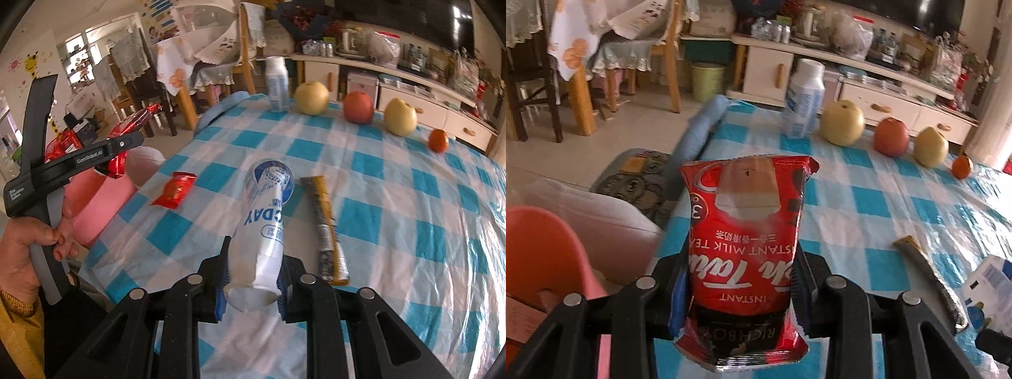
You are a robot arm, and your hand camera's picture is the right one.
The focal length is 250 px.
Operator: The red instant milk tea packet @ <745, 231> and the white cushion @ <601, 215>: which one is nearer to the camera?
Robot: The red instant milk tea packet
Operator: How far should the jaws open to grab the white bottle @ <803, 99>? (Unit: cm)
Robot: 6.0 cm
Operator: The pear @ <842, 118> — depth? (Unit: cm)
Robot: 39.9 cm
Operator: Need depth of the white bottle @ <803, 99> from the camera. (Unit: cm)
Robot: 38.4 cm
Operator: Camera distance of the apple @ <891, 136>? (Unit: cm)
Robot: 39.9 cm
